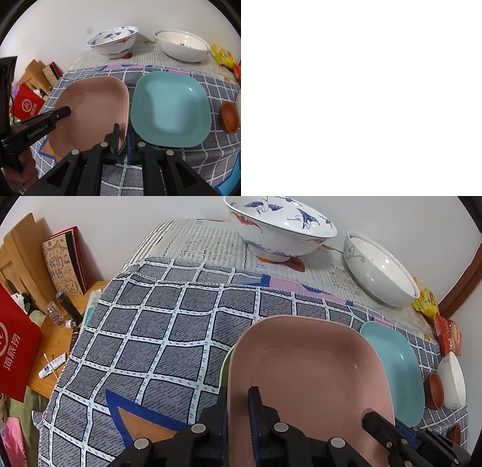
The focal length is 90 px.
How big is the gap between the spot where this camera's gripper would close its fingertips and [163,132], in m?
0.067

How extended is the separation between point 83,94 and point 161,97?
6.25 inches

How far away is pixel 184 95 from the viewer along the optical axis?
15.9 centimetres

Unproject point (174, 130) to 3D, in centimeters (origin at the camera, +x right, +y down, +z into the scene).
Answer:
(8.7, 4.7, 13.2)

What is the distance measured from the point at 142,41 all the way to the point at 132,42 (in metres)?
0.137

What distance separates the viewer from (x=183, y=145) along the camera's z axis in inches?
3.79

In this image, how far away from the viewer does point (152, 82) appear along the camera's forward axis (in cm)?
17.8

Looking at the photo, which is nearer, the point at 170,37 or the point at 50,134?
the point at 50,134

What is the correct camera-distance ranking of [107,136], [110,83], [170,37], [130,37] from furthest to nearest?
[170,37] > [130,37] > [110,83] > [107,136]

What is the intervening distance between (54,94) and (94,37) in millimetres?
259

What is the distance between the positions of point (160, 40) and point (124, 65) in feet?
0.411

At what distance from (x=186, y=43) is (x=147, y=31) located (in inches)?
6.58

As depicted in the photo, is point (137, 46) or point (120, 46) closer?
point (120, 46)

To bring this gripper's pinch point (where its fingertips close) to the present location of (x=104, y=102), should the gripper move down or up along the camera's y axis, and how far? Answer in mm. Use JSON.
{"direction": "up", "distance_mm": 38}

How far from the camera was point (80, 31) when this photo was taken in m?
0.314

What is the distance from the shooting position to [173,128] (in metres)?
0.135

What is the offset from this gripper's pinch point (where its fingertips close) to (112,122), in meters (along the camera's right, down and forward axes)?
(-0.017, -0.005, 0.012)

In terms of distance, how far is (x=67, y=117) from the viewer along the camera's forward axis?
6.26 inches

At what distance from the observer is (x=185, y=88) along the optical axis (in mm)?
159

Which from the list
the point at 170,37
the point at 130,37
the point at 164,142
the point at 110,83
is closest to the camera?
the point at 164,142

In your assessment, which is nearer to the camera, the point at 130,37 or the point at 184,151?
the point at 184,151

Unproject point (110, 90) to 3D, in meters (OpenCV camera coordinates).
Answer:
(-0.020, -0.022, 0.163)

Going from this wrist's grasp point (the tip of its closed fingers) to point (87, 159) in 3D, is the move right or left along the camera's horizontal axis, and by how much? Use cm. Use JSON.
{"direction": "left", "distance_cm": 2.9}

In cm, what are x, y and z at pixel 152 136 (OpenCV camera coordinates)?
(4.6, 5.1, 12.9)

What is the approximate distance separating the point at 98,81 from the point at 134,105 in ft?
0.260

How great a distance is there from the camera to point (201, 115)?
0.393 ft

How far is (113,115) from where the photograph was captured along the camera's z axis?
0.146m
